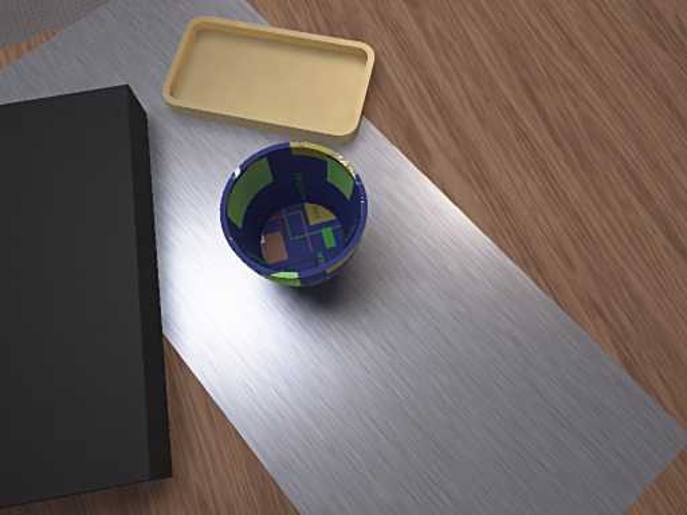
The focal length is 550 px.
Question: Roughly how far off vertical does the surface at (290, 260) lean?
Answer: around 90 degrees

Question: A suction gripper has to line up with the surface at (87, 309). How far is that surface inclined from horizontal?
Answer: around 0 degrees

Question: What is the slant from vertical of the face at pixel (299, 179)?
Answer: around 13 degrees

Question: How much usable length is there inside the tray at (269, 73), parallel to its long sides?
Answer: around 13.5 centimeters

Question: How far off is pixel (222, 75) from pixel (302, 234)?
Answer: around 14.3 centimeters

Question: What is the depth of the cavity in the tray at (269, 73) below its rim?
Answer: around 0.8 centimeters

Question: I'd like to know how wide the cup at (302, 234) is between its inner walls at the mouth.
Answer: around 7.7 centimeters

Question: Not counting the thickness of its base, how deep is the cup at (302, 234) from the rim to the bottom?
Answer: around 5.5 centimeters

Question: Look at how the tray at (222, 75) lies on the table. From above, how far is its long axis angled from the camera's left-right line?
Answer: around 13 degrees

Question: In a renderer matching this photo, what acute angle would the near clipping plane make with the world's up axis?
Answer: around 71 degrees

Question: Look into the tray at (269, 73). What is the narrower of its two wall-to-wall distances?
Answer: around 7.1 centimeters

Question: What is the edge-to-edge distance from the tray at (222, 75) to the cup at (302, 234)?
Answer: around 4.5 centimeters

